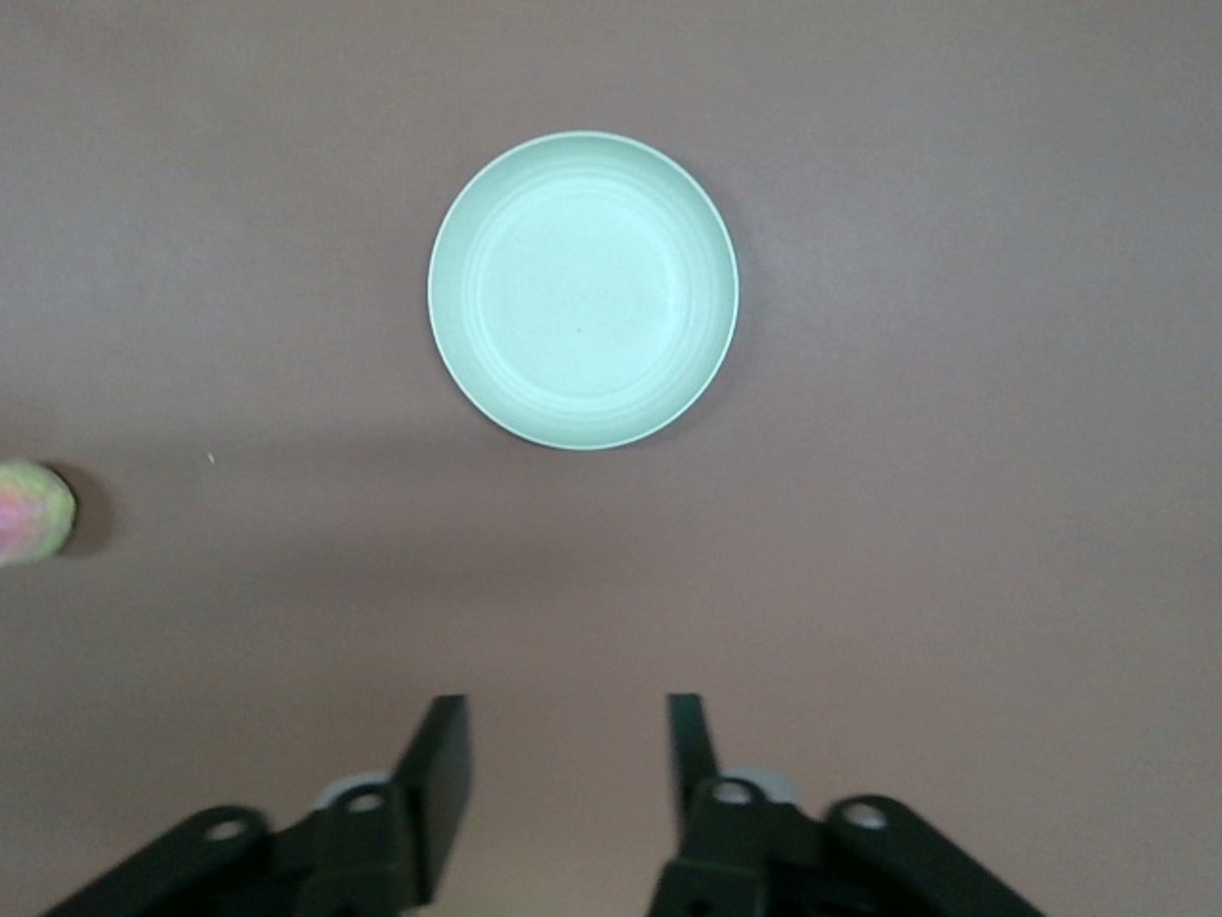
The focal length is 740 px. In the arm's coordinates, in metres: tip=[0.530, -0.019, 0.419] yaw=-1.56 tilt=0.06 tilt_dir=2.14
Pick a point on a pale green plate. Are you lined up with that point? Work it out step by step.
Pale green plate: at (583, 289)
Going straight down, the gripper lands at: (622, 460)
Offset right in the picture ≈ -0.027 m
Offset up in the picture ≈ 0.129 m
Picture right, in the arm's axes = (cos(yaw), sin(yaw)) = (cos(-1.56), sin(-1.56)) = (0.011, -1.000)
Picture up, in the arm's axes = (-sin(yaw), cos(yaw)) = (1.000, 0.011)
Move = offset right × picture right + offset up × picture up = -0.027 × (0.011, -1.000) + 0.129 × (1.000, 0.011) = (0.129, 0.028) m
New position = tip + move = (0.530, -0.019) + (0.129, 0.028) = (0.659, 0.009) m
Distance to move = √(0.129² + 0.028²) = 0.132 m
Lined up (within 0.02 m)? 0.132 ≥ 0.02, so no
